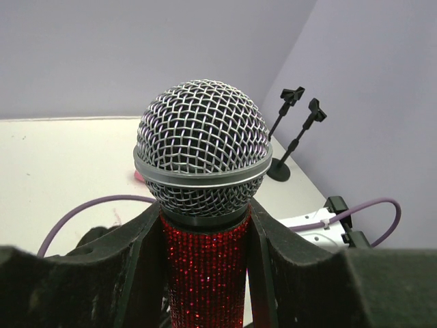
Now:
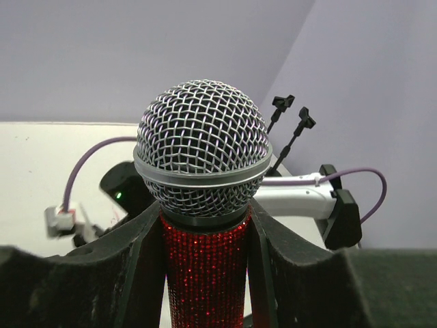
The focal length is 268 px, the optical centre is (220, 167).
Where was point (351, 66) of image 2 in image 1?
[367, 56]
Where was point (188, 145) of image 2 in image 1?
moved
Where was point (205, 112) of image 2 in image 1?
moved
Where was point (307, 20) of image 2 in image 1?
[321, 2]
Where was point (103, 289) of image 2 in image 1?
on the gripper
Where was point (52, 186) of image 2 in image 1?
[51, 189]
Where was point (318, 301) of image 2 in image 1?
on the gripper
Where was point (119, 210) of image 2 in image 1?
[121, 214]
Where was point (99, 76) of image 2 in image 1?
[97, 69]
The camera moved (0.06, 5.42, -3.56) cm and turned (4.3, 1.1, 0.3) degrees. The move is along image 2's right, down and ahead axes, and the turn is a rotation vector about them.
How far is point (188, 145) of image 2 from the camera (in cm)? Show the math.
In image 1: it moved, so can't triangulate
Depth by eye ~ 8.3 cm
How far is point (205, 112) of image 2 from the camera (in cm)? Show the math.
In image 1: it moved, so can't triangulate
Depth by eye ~ 8.6 cm
